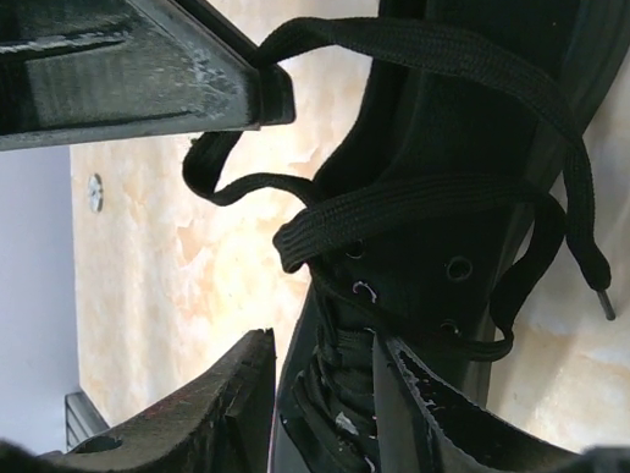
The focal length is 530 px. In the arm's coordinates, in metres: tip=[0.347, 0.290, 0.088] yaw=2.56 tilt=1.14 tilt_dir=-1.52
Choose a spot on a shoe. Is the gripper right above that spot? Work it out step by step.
Shoe: pixel (545, 36)
Going straight down, the gripper lands at: (477, 317)
Offset right in the picture ≈ 0.050 m
Offset up in the picture ≈ 0.077 m
Picture right, in the arm's axes = (cos(yaw), sin(yaw)) = (cos(2.56), sin(2.56)) = (-0.836, 0.549)
Picture up, in the arm's axes = (-sin(yaw), cos(yaw)) = (-0.549, -0.836)
Move = offset right * picture right + offset up * picture up = 0.050 * (-0.836, 0.549) + 0.077 * (-0.549, -0.836) = (-0.084, -0.037) m
Target = tip + move = (0.347, 0.290) + (-0.084, -0.037) = (0.263, 0.253) m
Distance to move = sqrt((-0.084)^2 + (-0.037)^2) = 0.092 m
Lined up (within 0.02 m)? 0.092 >= 0.02, so no
